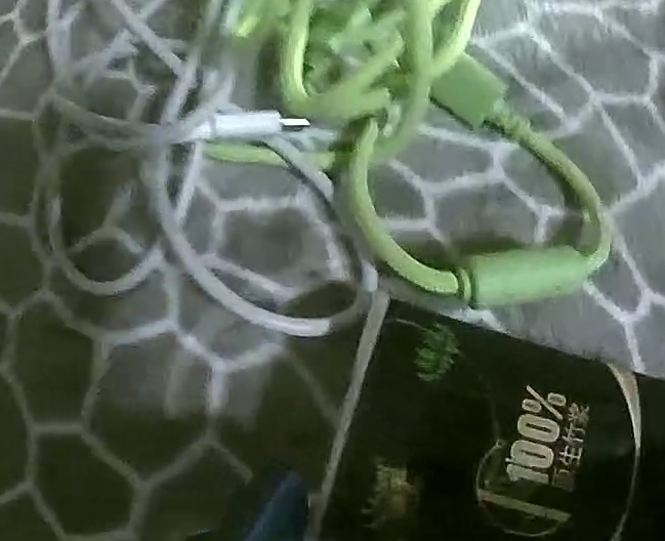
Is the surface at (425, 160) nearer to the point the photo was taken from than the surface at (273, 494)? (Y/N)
N
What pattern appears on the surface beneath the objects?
The surface bears a pattern of pale lines forming irregular, honeycomb-like cells.
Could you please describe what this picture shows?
The picture shows a tangled green cable and a coiled white cable lying on a grey patterned surface, beside a dark package with printed lettering.
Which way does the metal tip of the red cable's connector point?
There is no red cable in view; the connector with the exposed metal tip is on a white cable.
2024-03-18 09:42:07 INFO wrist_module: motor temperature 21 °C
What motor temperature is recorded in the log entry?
The recorded motor temperature is 21 °C.
